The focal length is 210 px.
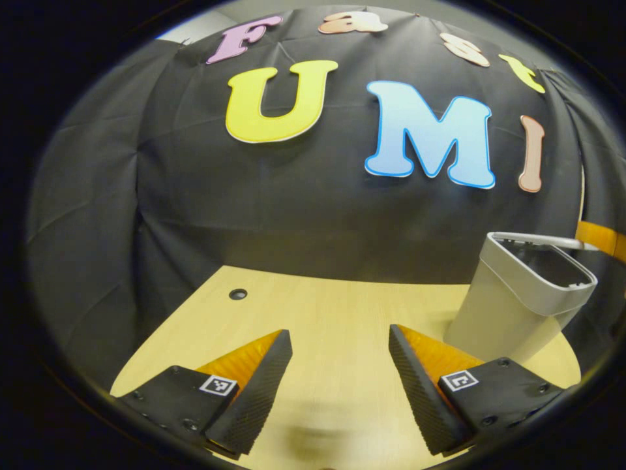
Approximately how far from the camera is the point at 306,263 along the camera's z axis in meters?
0.632

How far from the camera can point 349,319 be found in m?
0.471

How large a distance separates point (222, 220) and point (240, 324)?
0.365m

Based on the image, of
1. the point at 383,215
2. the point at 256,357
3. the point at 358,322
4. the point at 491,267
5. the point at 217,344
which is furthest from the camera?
the point at 383,215

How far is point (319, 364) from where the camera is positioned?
0.339m

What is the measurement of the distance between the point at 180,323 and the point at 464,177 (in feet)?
2.834

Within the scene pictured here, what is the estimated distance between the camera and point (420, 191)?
1.613 feet

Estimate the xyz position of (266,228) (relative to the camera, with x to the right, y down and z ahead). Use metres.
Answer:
(-0.139, -0.021, 0.611)

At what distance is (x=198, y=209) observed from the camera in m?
0.629

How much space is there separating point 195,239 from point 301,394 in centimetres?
65.0

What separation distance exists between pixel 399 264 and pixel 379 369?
1.174 ft

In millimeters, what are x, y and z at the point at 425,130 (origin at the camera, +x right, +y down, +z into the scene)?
(282, -315, 422)

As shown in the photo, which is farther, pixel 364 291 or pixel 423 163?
pixel 364 291

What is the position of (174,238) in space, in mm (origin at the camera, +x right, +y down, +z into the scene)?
(-553, 11, 699)

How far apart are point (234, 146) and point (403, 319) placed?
0.714m

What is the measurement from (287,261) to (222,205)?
0.288 metres

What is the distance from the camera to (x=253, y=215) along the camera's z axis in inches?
23.69

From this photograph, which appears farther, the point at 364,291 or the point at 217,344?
the point at 364,291

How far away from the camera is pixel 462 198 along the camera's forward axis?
1.504ft

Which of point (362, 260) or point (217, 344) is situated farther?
point (362, 260)

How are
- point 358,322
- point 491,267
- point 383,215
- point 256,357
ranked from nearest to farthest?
point 256,357 → point 491,267 → point 358,322 → point 383,215

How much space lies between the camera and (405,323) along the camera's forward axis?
1.447 ft

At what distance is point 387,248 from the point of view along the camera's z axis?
1.865 ft
